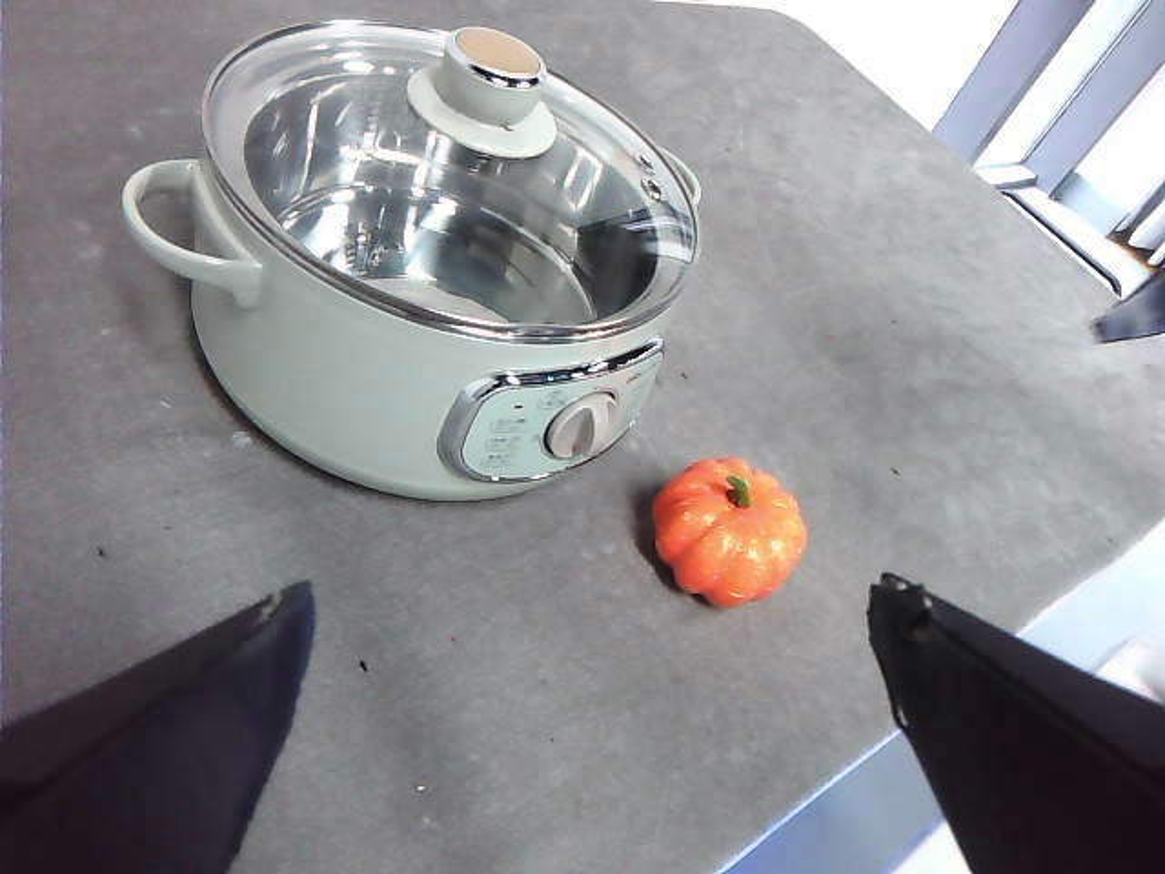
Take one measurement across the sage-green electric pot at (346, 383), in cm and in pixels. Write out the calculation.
Real size ≈ 24.7 cm
Edges: (204, 94), (635, 420)
Size in the image = √((635 − 204)² + (420 − 94)²) = 540 px
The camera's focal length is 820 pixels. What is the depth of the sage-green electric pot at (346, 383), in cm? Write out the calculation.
Depth = focal length × real size / size in the image = 820 × 24.7 / 540 = 37.5 cm
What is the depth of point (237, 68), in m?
0.39
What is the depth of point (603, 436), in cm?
40.8
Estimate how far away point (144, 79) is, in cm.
58.8
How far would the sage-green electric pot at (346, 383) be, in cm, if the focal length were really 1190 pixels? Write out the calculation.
Depth = focal length × real size / size in the image = 1190 × 24.7 / 540 = 54.4 cm
